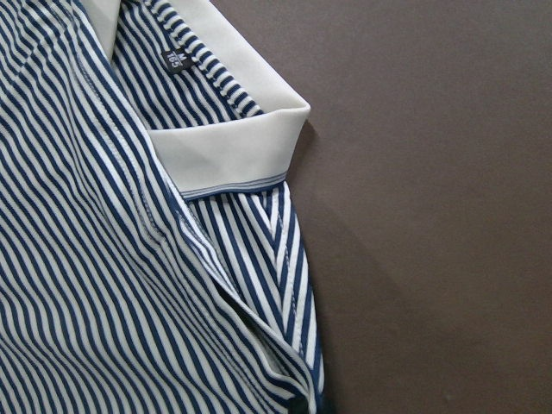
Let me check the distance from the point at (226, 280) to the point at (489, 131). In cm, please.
14.8 centimetres
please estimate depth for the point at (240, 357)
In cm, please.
17.9 centimetres
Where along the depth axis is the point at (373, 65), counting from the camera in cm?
21.4 centimetres
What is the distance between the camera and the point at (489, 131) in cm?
19.9 centimetres
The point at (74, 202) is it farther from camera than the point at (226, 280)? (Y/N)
Y
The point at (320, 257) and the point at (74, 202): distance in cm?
13.6 centimetres
